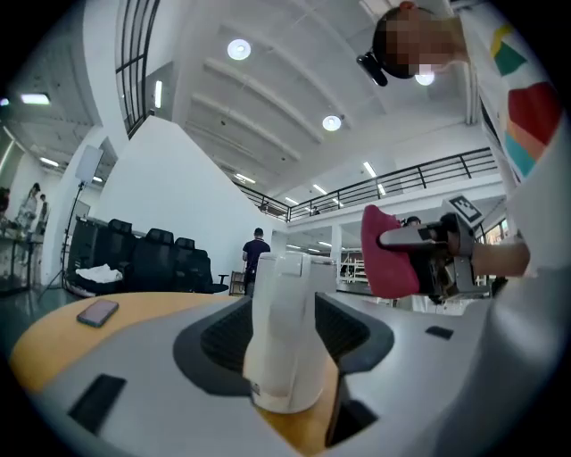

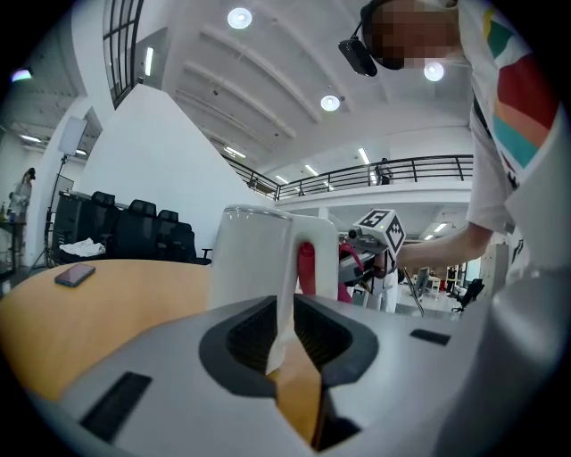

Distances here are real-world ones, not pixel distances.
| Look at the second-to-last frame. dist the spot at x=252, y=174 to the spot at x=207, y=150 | 3.08 metres |
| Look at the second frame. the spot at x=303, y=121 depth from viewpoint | 5.23 metres |
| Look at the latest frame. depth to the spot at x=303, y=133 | 5.84 metres |
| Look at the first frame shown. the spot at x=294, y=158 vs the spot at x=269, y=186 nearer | the spot at x=294, y=158 |
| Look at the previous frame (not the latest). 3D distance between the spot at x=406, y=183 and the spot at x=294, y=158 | 5.41 metres |
